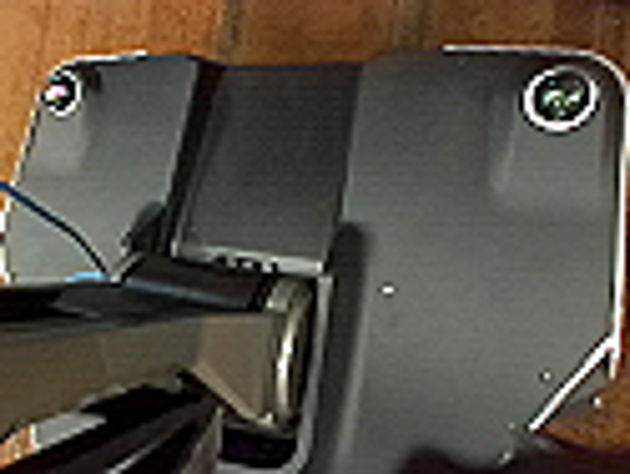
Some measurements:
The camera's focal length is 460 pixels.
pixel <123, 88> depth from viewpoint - 21.0 inches
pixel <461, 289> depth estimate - 15.5 inches
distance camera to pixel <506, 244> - 15.5 inches
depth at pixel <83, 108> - 21.2 inches
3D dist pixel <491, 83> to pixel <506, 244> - 5.8 inches
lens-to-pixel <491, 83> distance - 16.5 inches
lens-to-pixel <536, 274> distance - 15.1 inches
